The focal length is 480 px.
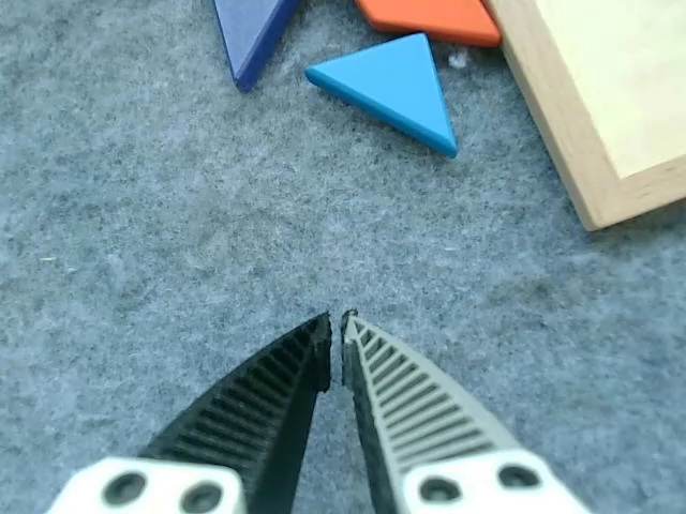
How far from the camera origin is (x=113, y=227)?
0.462 ft

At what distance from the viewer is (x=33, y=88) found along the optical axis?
0.147m

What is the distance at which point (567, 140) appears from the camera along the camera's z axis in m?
0.116

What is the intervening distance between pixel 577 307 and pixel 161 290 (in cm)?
11.1

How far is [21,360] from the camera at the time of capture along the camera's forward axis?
0.467ft

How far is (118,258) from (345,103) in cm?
7.8

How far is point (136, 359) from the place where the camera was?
0.450 feet

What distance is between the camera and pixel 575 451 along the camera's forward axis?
118 mm

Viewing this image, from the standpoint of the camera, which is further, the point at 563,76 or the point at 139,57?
the point at 139,57

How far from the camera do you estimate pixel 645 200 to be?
0.112 metres

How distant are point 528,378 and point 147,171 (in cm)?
11.8

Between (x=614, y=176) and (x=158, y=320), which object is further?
(x=158, y=320)

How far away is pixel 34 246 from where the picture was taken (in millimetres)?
144

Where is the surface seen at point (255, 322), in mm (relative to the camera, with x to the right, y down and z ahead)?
(-24, 18, 132)

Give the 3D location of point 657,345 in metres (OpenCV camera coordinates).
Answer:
(0.075, 0.022, 0.117)

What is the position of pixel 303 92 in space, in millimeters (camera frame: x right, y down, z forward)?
(-11, -45, 134)

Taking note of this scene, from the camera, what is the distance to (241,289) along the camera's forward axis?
0.133 m

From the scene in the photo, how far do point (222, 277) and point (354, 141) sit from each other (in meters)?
0.052

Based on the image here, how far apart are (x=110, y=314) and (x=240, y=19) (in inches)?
3.61

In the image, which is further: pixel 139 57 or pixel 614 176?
pixel 139 57

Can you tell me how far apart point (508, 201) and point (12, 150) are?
0.478 feet
